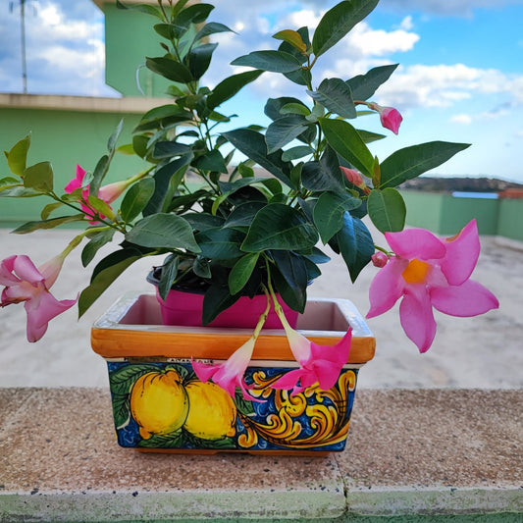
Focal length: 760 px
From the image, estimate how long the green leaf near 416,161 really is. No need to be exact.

70 mm

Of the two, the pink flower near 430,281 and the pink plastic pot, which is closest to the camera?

the pink flower

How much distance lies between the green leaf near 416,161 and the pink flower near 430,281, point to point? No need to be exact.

90 mm

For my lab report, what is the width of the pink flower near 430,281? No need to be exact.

95 mm

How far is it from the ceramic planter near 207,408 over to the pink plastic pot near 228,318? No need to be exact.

87 mm

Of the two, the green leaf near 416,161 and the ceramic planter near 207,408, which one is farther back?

the ceramic planter

